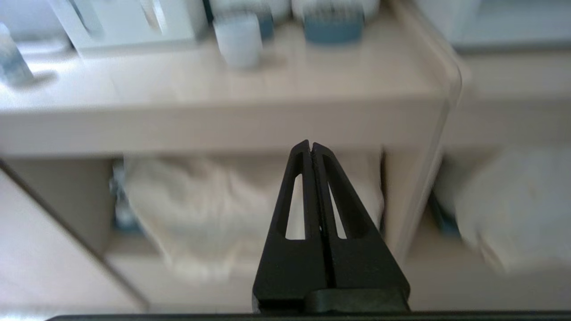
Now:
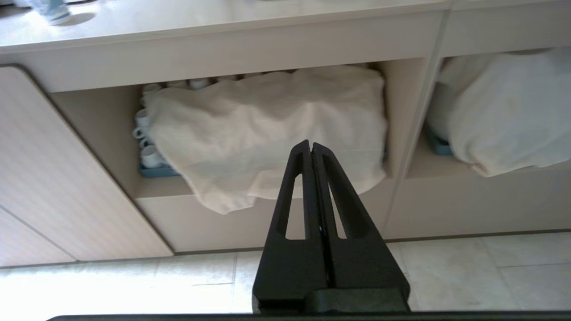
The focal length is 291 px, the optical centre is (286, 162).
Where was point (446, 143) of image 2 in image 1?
[453, 221]
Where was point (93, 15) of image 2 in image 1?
[56, 75]
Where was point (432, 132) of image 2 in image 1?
[438, 207]
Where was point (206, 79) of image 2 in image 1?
hidden
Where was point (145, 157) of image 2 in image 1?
[120, 210]
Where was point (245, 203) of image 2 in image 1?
[221, 270]
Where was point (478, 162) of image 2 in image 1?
[491, 251]
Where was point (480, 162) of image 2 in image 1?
[493, 251]
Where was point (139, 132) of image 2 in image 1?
[116, 184]
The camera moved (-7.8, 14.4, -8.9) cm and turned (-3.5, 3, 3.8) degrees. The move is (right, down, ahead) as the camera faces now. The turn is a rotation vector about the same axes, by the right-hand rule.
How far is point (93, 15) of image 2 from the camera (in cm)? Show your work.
In image 1: (56, 75)
Lens distortion: small
Without the rotation = (56, 75) rotated by (3.5, -3, -3.8) degrees = (19, 68)
Parallax in x = 19 − 93 = -74 px
Pixels from centre = 19 − 286 = -267 px
Depth = (focal length × move right − pixels from centre × move ahead) ÷ parallax = (291 × (-7.8) − (-267) × (-8.9)) ÷ (-74) = (-2269.8 − 2376.3) ÷ (-74) = -4646.1 ÷ (-74) = 62.8 cm
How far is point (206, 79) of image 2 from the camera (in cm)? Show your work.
In image 1: hidden, so can't triangulate
Estimated depth ≈ 92.2 cm
